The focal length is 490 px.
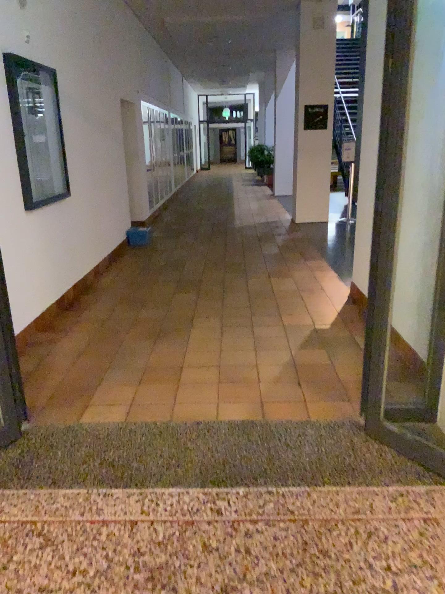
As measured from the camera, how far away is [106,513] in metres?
2.01

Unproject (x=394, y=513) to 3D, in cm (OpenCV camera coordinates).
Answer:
(69, 89, 197)

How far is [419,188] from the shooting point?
10.2 feet

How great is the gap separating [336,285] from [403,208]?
5.79ft

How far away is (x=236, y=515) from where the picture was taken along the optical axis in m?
1.98

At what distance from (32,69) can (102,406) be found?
2835 mm

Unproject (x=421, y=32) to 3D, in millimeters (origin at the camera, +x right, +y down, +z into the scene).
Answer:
(1149, -1479, 2832)

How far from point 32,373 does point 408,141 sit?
279cm

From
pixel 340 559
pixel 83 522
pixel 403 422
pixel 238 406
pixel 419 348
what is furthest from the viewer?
pixel 419 348

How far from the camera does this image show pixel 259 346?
3561 mm

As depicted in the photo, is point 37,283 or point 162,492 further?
point 37,283

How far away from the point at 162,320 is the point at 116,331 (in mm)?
413

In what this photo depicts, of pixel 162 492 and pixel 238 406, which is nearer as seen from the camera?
pixel 162 492

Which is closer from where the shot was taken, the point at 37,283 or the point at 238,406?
the point at 238,406

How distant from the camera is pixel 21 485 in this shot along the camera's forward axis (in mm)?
2203

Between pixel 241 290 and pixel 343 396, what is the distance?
2.17m

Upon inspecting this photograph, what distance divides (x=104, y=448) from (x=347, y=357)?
5.68 feet

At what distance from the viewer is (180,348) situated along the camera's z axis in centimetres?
356

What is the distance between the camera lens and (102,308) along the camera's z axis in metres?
4.45

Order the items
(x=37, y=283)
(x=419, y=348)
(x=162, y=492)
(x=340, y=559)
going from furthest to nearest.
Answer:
(x=37, y=283) → (x=419, y=348) → (x=162, y=492) → (x=340, y=559)

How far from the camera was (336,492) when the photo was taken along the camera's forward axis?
2092 mm

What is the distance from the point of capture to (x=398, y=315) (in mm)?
3367

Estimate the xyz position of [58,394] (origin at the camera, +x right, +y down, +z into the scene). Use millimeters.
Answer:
(-977, 620, 2947)
